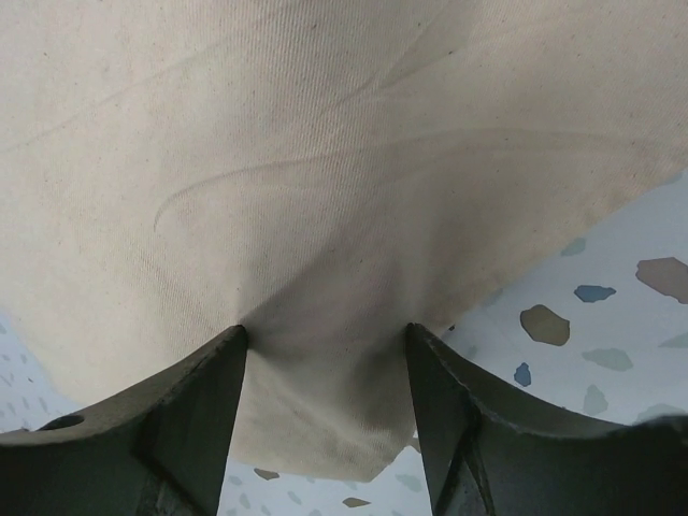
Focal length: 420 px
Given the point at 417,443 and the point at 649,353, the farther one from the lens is the point at 417,443.
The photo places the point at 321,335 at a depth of 142 mm.
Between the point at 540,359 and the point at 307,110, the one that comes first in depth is the point at 307,110.
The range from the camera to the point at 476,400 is 81 mm.
